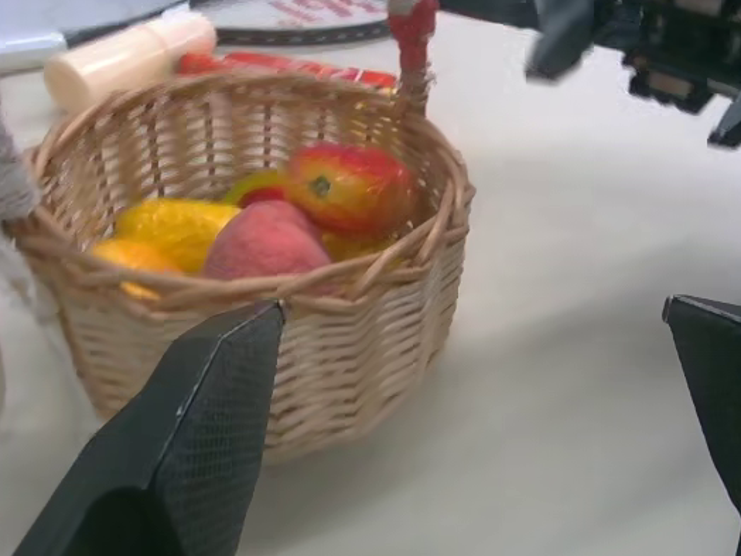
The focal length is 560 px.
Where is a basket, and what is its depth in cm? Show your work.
Position in the image: (361, 341)
Edges: (60, 313), (469, 207)
Size in the image = sqrt((469 - 60)^2 + (313 - 207)^2) = 423 px
True size: about 15.9 cm
Depth = focal length * true size / size in the image = 560 * 15.9 / 423 = 21.0 cm
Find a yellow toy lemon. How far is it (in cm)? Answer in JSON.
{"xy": [181, 228], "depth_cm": 29.5}
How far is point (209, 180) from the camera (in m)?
0.335
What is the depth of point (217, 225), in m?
0.297
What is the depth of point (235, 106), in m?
0.319
